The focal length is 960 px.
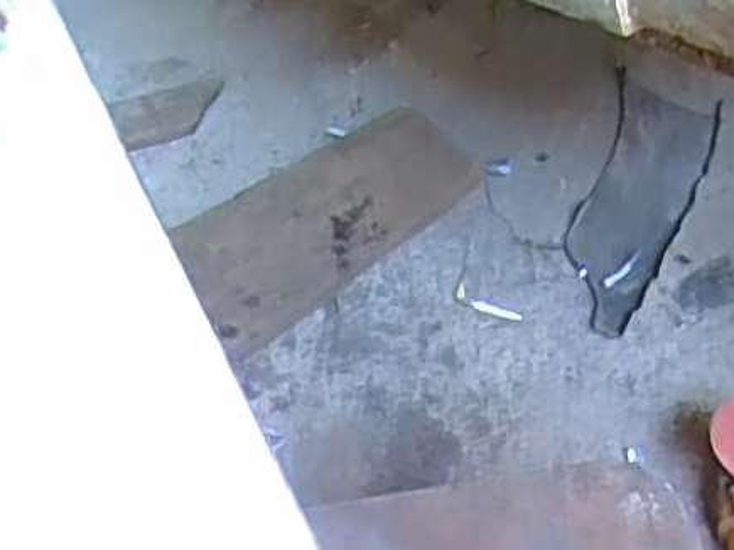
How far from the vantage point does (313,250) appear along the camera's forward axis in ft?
3.29

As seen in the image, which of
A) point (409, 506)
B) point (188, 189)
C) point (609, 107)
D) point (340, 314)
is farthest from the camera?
point (609, 107)

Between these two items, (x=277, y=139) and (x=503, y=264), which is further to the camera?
(x=277, y=139)

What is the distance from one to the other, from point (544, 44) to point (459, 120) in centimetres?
22.0

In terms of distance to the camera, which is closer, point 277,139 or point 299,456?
point 299,456

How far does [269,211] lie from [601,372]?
0.38 meters

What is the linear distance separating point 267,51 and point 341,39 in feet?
0.33

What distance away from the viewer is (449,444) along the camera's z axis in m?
0.89

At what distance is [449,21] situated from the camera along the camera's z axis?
1.36 m

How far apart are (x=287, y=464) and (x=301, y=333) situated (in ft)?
0.48

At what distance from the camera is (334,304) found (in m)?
0.99

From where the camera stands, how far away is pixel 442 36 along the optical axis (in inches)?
52.30

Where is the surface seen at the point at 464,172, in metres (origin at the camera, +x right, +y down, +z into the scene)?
(0.110, -0.115, 1.081)

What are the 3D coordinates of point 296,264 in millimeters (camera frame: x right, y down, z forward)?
(-72, -11, 988)

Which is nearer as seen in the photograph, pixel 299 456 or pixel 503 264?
pixel 299 456

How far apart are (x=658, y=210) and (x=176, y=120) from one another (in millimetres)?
583

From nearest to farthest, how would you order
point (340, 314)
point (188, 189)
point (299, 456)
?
point (299, 456)
point (340, 314)
point (188, 189)

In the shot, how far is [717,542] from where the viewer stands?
0.82 m

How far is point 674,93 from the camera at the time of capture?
1.25m

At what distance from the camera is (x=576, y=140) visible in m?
1.18

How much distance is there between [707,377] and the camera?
95.2 cm

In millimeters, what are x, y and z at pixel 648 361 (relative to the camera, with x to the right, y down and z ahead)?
(286, 88, 964)

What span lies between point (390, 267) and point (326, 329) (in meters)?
0.11
